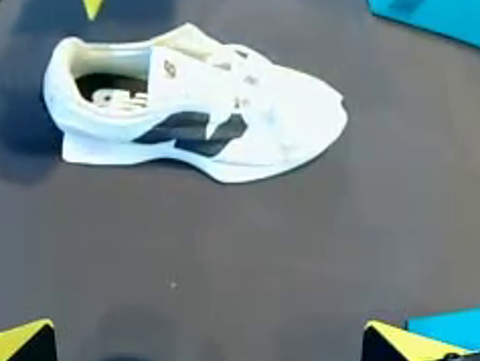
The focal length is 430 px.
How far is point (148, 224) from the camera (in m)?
0.394
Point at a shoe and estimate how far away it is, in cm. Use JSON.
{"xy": [193, 106], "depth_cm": 33.8}
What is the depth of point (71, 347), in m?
0.343
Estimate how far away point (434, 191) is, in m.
0.457
